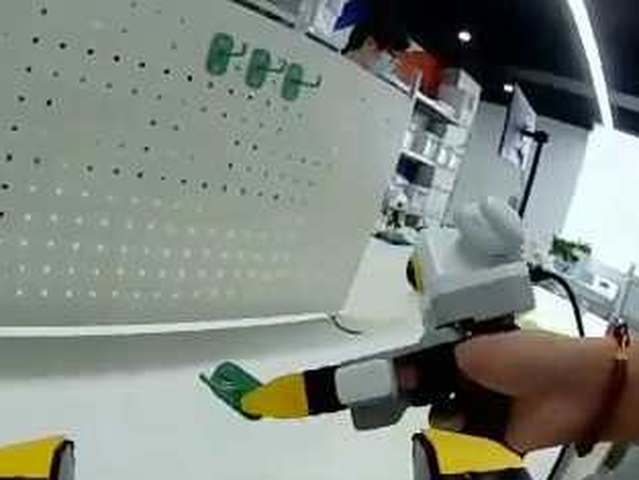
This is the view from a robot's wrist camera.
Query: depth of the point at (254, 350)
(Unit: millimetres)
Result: About 510 millimetres from the camera.
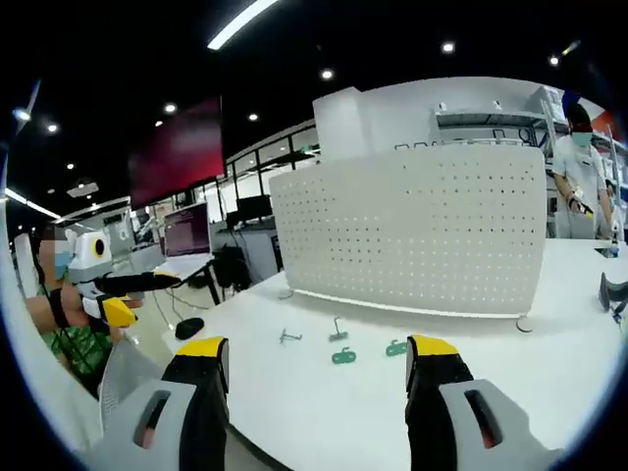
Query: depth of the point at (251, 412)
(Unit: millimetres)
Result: About 234 millimetres from the camera.
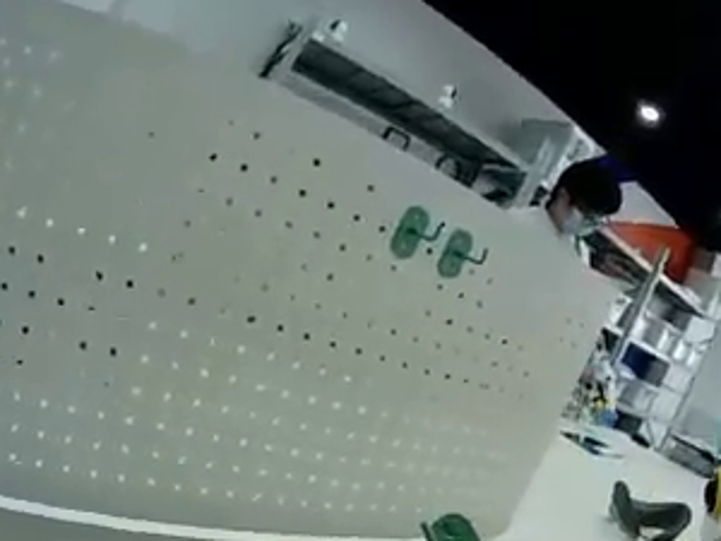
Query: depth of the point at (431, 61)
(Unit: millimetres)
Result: About 3021 millimetres from the camera.
